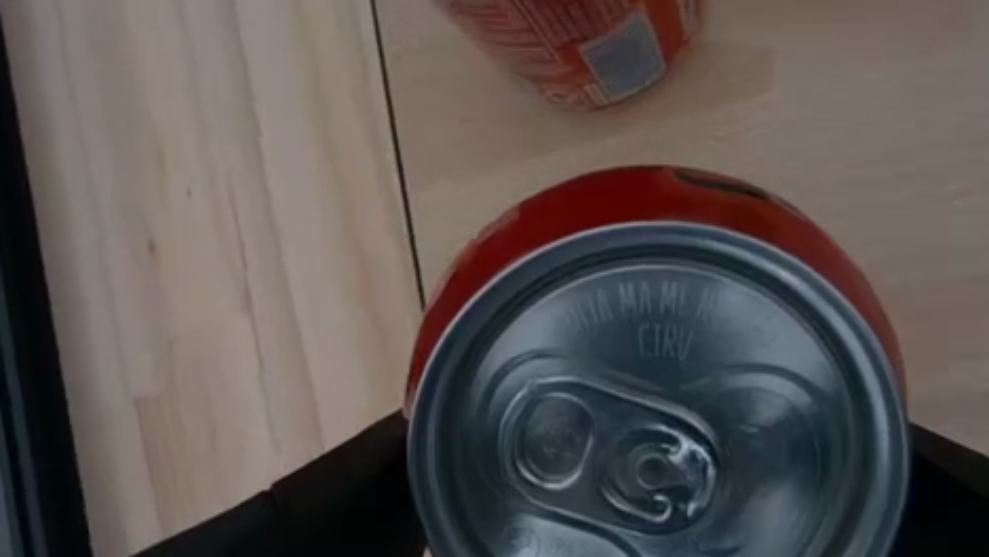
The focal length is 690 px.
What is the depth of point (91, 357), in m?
0.299
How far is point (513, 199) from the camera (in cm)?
20.2
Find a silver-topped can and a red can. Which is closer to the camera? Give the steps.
Silver-topped can: pixel (658, 454), depth ≈ 8.2 cm
Red can: pixel (574, 5), depth ≈ 14.0 cm
Comparison: 8.2 < 14.0
Closer: silver-topped can
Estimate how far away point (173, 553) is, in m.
0.061
